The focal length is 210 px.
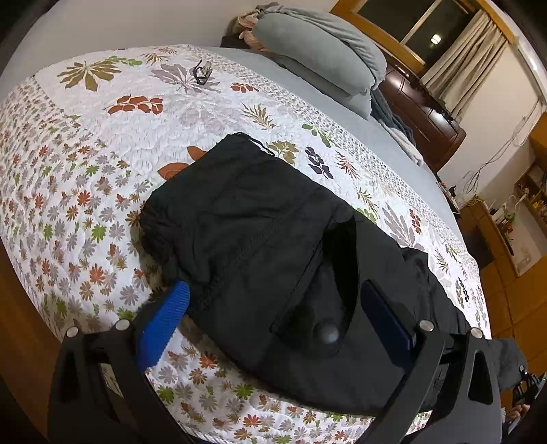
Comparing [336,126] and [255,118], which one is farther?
[336,126]

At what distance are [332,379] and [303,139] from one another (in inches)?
16.13

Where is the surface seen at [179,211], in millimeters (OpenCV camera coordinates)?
(-57, -7, 116)

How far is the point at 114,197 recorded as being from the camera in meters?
0.128

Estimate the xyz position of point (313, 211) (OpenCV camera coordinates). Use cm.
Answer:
(3.3, -1.0, 17.3)

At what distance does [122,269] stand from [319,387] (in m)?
0.154

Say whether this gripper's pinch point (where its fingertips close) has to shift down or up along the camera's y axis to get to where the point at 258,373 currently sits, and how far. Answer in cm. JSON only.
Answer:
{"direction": "down", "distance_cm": 5.2}

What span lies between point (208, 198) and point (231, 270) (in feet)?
0.165

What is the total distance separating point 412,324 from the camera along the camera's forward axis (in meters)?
0.065

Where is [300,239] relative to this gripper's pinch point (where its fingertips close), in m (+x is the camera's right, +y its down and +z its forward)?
(0.019, -0.023, 0.021)

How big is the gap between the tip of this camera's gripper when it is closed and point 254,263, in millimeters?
17

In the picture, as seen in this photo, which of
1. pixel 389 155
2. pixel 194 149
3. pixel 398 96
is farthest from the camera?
pixel 398 96

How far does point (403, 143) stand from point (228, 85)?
3.978ft

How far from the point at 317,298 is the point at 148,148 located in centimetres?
20.3

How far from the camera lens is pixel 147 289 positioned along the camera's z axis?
117 mm

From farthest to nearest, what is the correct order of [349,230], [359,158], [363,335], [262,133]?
[359,158] > [262,133] > [349,230] > [363,335]

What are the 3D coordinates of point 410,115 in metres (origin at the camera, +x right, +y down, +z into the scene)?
(1.230, -0.983, 1.414)

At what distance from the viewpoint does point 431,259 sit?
425 mm

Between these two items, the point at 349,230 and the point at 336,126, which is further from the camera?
the point at 336,126

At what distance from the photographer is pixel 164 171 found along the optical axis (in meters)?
0.169

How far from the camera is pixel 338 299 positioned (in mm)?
139

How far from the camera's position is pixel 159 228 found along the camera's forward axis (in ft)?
0.352

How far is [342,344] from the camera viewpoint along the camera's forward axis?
11.9cm

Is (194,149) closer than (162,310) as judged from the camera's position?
No

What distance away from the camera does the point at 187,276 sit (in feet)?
0.342

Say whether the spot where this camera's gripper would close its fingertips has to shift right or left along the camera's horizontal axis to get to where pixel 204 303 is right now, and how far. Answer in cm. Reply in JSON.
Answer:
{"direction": "left", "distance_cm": 3.7}

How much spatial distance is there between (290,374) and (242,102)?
43.6 centimetres
